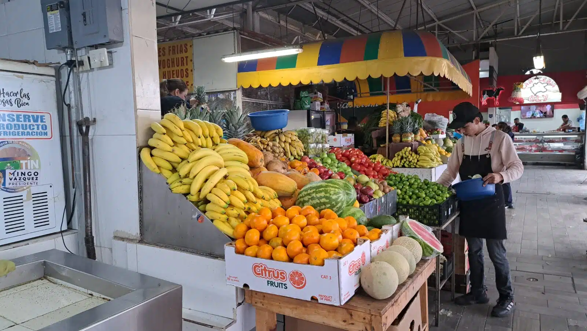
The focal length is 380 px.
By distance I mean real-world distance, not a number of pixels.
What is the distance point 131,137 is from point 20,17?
62.7 inches

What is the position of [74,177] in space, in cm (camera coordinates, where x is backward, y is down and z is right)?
(-300, 10, -172)

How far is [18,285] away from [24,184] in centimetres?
105

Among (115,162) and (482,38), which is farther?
(482,38)

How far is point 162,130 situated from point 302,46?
5017 mm

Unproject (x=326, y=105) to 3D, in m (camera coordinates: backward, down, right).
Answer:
(-9.41, -1.48, 0.81)

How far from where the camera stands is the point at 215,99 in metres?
8.24

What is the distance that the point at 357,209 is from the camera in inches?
107

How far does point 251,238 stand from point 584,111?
755 inches

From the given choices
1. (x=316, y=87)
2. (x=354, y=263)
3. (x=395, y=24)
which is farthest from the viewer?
(x=316, y=87)

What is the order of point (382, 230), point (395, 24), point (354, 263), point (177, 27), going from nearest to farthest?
point (354, 263)
point (382, 230)
point (395, 24)
point (177, 27)

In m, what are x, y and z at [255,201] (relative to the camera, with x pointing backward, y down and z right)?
(-2.40, 0.23, -0.24)

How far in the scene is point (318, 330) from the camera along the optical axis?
87.6 inches

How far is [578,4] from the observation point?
15.2m

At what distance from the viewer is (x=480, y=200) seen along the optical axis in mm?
3711

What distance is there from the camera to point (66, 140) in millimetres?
3012

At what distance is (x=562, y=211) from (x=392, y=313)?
809cm

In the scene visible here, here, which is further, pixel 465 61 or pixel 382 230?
pixel 465 61

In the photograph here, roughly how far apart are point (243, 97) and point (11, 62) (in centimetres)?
561

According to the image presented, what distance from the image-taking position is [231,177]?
8.07 feet

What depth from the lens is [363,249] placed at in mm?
2006

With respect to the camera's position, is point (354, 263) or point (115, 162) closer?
point (354, 263)

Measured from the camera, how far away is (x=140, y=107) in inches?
104
